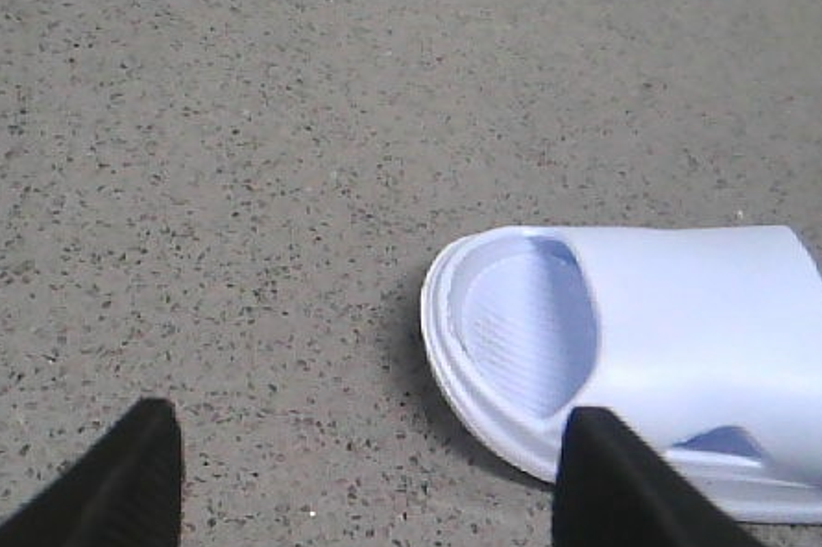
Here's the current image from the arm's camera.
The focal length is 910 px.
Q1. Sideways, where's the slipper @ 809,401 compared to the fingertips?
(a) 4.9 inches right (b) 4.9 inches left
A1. (a)

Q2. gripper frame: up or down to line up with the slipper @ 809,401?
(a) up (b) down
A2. (b)

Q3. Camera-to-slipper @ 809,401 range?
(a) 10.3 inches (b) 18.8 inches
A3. (a)

